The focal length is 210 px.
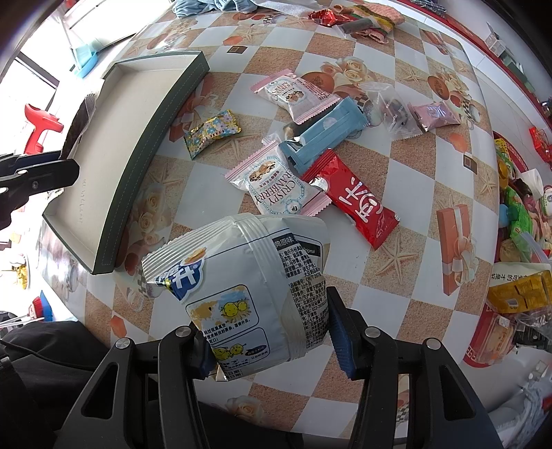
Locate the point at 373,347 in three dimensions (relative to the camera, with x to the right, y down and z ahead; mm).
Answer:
(36, 42, 68)

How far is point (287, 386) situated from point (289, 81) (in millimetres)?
313

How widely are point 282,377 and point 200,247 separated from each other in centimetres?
16.8

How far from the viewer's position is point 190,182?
197mm

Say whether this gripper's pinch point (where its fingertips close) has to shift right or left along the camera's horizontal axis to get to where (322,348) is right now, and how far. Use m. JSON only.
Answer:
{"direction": "right", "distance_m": 0.041}

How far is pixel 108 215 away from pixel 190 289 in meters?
0.169

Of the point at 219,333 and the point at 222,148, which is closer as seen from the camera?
the point at 219,333

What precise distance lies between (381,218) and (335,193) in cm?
4.6

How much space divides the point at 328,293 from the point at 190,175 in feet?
0.569

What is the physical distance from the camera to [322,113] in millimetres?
178

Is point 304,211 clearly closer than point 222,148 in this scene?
Yes

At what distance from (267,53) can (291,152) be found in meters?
0.170

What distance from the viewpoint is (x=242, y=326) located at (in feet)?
0.251

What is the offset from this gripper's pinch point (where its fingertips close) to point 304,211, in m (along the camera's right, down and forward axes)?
(0.020, -0.056, 0.043)

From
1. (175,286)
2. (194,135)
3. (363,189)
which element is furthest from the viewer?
(194,135)

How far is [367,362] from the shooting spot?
6.4 centimetres

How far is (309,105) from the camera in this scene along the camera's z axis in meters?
0.177

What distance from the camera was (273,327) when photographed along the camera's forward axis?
0.080 m

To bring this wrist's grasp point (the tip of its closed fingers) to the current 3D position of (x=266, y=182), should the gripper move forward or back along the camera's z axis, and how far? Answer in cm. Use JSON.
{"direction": "forward", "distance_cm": 4.2}

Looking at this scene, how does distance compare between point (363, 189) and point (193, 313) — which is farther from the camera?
point (363, 189)

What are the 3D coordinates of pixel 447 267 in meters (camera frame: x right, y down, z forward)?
(0.180, 0.034, 0.173)

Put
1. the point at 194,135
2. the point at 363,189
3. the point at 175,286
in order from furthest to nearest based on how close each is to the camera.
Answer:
the point at 194,135 → the point at 363,189 → the point at 175,286

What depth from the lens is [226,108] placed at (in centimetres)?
20.1

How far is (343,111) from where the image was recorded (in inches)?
6.89

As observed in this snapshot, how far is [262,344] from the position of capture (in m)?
0.080

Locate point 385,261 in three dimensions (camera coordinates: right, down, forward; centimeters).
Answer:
(10.1, 2.4, 18.2)

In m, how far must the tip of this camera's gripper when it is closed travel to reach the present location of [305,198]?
0.082
